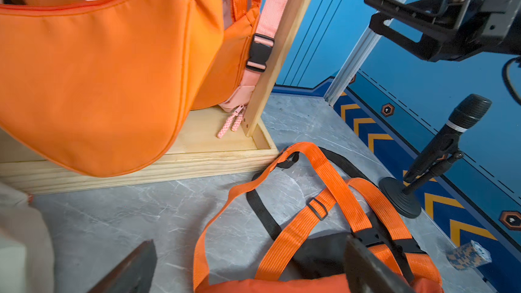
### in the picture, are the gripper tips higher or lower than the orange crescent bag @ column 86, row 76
In the picture, the gripper tips appear lower than the orange crescent bag @ column 86, row 76.

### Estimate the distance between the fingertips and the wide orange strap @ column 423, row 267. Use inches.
Something like 16.7 in.

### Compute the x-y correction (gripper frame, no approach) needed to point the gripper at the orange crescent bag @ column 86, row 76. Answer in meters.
Aligning the claw with the orange crescent bag @ column 86, row 76 in the gripper's frame takes 0.160 m to the left and 0.047 m up.

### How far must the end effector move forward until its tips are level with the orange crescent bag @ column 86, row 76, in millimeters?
Around 139 mm to go.

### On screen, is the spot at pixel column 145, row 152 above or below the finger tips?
In the photo, the spot at pixel column 145, row 152 is above the finger tips.

